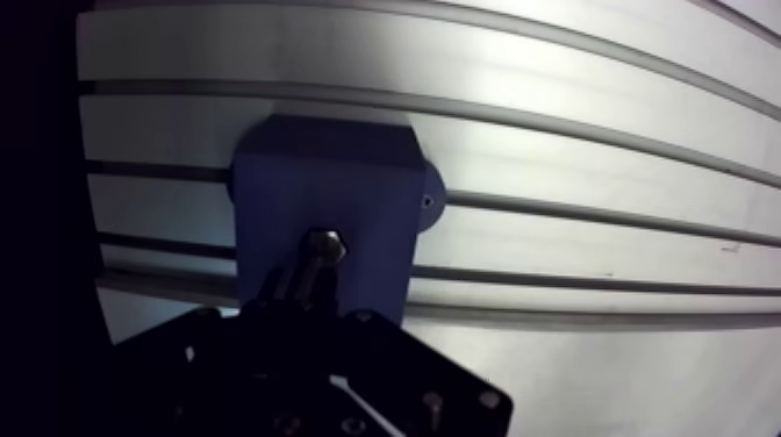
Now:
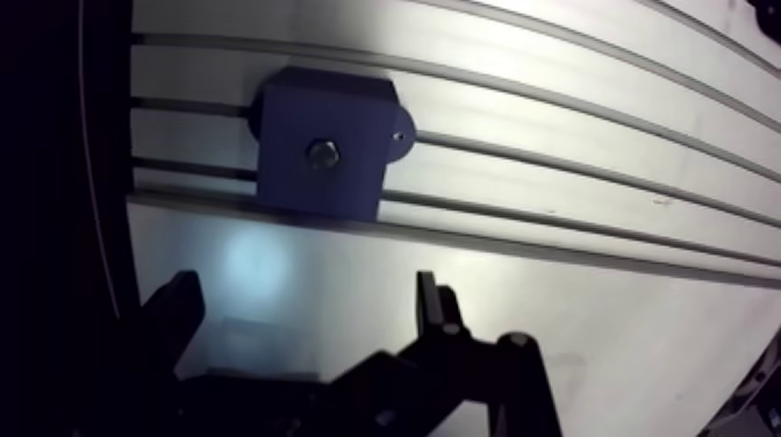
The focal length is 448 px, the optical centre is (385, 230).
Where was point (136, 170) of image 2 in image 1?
[104, 247]
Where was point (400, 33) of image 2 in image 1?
[417, 63]
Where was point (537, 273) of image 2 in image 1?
[591, 346]
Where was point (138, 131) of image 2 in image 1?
[99, 202]
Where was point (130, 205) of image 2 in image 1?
[101, 290]
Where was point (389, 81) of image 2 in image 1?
[408, 128]
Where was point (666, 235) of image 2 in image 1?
[731, 284]
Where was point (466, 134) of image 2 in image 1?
[508, 190]
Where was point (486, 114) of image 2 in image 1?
[532, 164]
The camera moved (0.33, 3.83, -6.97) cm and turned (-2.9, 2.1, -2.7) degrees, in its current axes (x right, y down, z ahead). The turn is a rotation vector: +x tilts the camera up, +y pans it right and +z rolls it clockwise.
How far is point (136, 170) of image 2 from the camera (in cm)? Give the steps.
Match in image 1: (104, 247)
Lens distortion: too large to triangulate
Depth by eye ≈ 32.0 cm
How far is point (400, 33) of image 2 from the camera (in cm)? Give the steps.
Match in image 1: (417, 63)
Lens distortion: too large to triangulate
Depth by eye ≈ 28.1 cm
